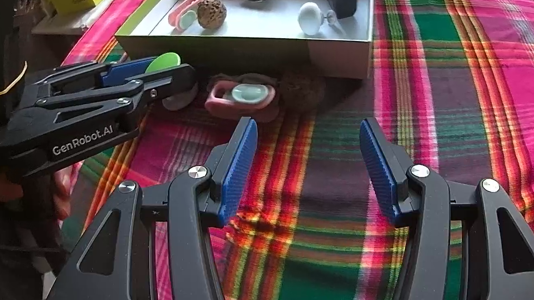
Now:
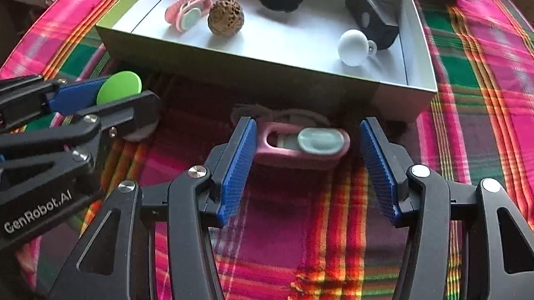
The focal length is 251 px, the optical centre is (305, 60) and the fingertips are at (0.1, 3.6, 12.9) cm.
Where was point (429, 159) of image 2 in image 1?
[383, 114]
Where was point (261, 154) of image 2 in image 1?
[210, 104]
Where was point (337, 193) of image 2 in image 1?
[282, 143]
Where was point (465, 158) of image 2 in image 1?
[431, 114]
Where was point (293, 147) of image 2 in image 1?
[231, 98]
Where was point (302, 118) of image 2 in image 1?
[252, 80]
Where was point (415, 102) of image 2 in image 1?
[357, 55]
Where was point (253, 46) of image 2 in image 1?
[233, 32]
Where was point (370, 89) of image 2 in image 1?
[306, 47]
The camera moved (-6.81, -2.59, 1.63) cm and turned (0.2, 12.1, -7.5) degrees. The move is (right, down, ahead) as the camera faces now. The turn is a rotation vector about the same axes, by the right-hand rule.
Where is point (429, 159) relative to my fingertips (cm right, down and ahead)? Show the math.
Match in image 1: (383, 114)
Lens distortion: too large to triangulate
Estimated depth: about 13.9 cm
Right of the camera: about 8.0 cm
Down from the camera: about 6.4 cm
Offset = (right, down, depth) - fingertips = (8.0, 6.4, 13.9) - (0.1, 3.6, 12.9) = (7.9, 2.8, 1.0) cm
Is that point where the fingertips would close? no
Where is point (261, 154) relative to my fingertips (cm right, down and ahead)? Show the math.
Match in image 1: (210, 104)
Lens distortion: small
Corrected for the turn = (210, 104) rotated by (-0.2, -12.1, 7.5) degrees = (137, 92)
Disparity in x = 137 - 261 = -124 px
Pixels from centre = 137 - 305 = -168 px
Depth = (focal length * move right - pixels from centre * move ahead) / disparity = (251 * (-6.81) - (-168) * 1.63) / (-124) = (-1709.31 - (-273.84)) / (-124) = -1435.47 / (-124) = 11.6 cm
Right of the camera: about -2.1 cm
Down from the camera: about 4.6 cm
Offset = (right, down, depth) - fingertips = (-2.1, 4.6, 11.6) - (0.1, 3.6, 12.9) = (-2.2, 1.0, -1.3) cm
Is that point where the fingertips would close? maybe
